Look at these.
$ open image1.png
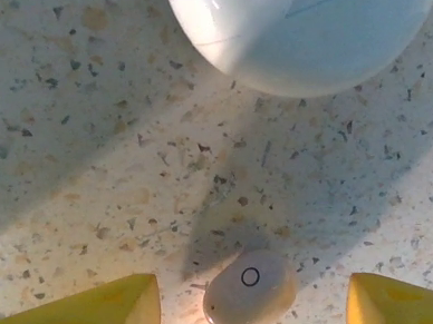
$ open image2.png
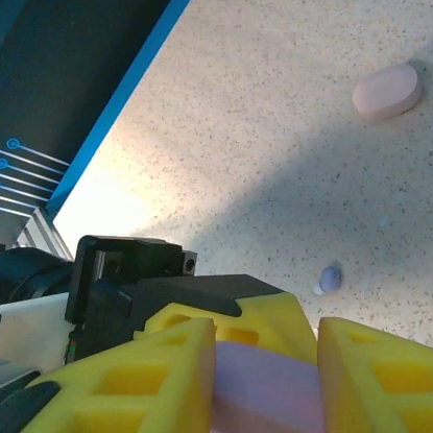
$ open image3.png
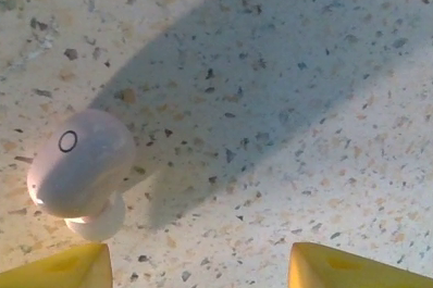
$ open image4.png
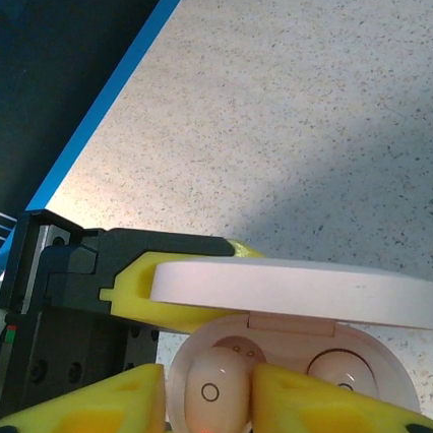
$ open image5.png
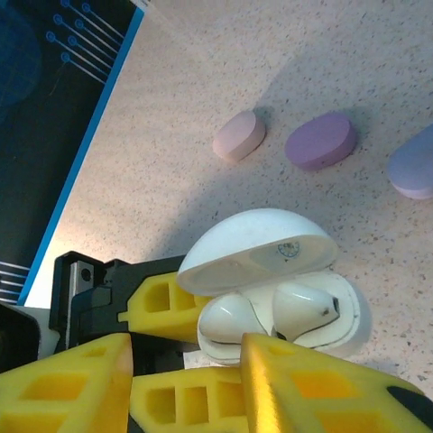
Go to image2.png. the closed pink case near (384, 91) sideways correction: right by 10.7cm
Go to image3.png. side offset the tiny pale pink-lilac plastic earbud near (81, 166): left by 2.2cm
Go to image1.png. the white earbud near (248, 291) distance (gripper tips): 0.6cm
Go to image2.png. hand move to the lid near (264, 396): left by 0.0cm, down by 0.8cm, back by 0.9cm
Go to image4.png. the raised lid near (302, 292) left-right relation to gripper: right
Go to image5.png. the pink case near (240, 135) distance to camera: 37.4cm
